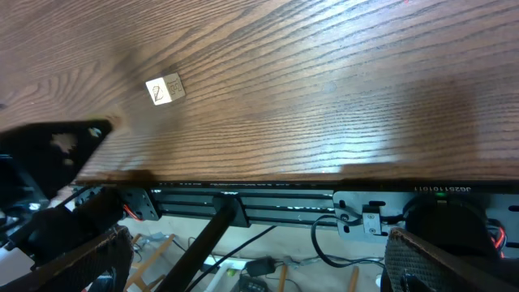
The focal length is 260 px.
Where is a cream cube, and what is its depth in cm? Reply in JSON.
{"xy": [165, 86], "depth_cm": 31.6}
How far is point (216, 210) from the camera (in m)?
0.38
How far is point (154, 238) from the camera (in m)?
2.22
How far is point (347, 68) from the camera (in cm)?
25.3
